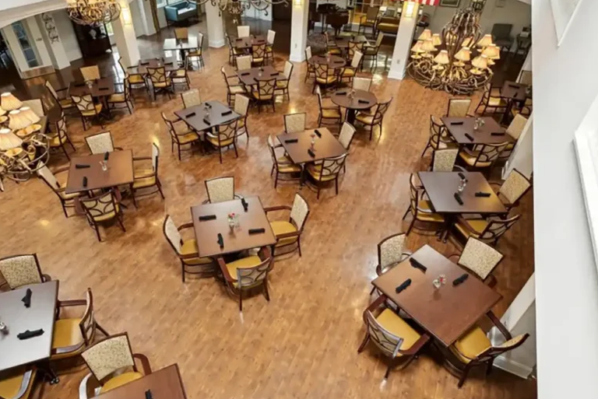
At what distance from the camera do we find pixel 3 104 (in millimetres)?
3766

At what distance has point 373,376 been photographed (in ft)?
15.7

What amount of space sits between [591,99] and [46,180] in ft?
24.0

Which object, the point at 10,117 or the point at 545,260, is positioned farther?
the point at 10,117

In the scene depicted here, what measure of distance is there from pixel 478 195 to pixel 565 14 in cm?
272

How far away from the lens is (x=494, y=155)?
7.91 m

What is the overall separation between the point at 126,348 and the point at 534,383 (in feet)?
16.3

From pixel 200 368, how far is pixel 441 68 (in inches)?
207

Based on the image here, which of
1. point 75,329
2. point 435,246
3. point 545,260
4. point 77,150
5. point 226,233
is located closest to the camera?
point 545,260

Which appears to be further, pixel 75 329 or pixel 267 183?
pixel 267 183

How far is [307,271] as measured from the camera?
603 cm

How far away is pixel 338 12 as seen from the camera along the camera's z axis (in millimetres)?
16156

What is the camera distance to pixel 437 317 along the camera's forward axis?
457cm

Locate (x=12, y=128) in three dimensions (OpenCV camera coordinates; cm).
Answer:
(-299, -74, 363)

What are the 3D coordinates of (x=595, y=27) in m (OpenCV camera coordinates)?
(2.41, -1.41, 3.30)

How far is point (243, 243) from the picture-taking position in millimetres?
5339

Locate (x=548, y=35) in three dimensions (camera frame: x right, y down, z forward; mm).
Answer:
(3343, -2216, 5364)

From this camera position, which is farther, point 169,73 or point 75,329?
point 169,73

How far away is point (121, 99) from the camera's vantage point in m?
9.84

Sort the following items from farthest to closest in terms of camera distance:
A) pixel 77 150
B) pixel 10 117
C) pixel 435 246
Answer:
pixel 77 150 → pixel 435 246 → pixel 10 117

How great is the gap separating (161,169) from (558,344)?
7371 millimetres

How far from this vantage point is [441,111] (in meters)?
10.9

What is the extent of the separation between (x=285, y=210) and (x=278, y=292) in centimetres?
187
